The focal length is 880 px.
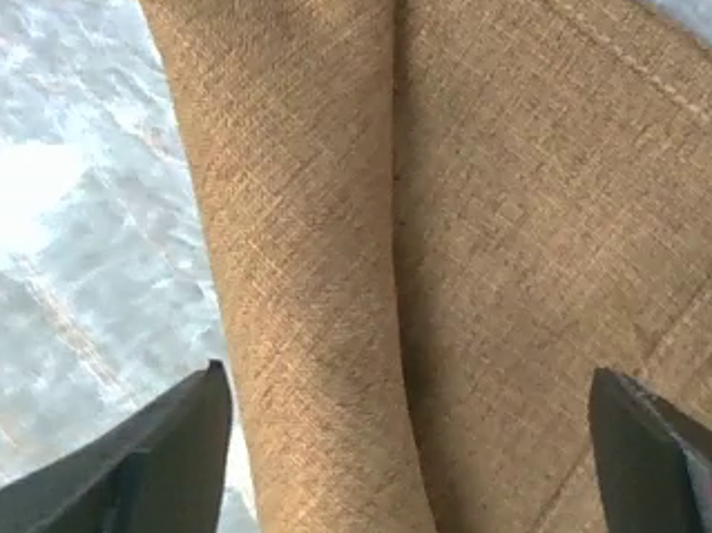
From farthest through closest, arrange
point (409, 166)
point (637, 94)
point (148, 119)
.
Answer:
point (148, 119)
point (409, 166)
point (637, 94)

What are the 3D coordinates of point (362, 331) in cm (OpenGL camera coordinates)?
(0.2, -1.4, -19.0)

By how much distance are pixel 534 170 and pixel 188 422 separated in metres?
0.103

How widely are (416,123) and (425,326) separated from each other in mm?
49

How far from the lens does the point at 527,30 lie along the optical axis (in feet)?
0.607

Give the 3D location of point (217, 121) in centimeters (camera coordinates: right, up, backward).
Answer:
(-2.8, 3.0, -18.4)

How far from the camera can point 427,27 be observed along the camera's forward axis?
0.193 m

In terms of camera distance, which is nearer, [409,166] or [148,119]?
[409,166]

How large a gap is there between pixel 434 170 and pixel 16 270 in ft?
0.411

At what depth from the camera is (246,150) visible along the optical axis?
183 millimetres

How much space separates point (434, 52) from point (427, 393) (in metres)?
0.083

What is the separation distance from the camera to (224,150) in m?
0.185

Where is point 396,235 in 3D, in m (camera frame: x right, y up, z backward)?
(0.010, 0.007, -0.208)

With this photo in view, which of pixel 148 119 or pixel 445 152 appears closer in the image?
pixel 445 152

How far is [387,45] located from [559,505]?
0.118m

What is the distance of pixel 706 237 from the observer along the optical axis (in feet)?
0.602

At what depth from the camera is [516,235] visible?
198 millimetres

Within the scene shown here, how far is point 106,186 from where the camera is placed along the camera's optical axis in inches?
9.16

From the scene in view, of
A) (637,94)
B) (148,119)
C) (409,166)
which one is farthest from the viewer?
(148,119)

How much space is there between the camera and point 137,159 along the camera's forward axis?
227 millimetres

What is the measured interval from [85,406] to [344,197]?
116 millimetres

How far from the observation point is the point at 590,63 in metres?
0.182

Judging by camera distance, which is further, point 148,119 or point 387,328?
point 148,119
